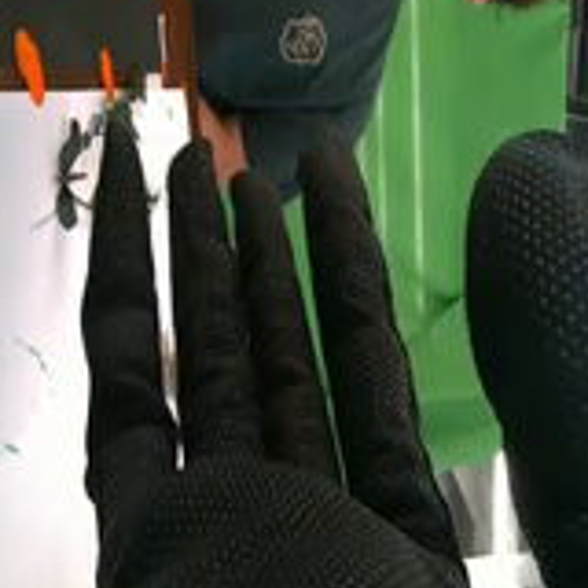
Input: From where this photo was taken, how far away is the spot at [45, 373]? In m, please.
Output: 0.198m
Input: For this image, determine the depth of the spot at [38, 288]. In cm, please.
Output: 19.5cm
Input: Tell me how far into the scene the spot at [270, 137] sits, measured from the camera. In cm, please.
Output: 82.9cm
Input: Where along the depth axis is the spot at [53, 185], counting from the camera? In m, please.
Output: 0.210m
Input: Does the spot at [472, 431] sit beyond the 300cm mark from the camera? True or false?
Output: false
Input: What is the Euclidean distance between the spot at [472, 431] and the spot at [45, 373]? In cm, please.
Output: 149.1cm
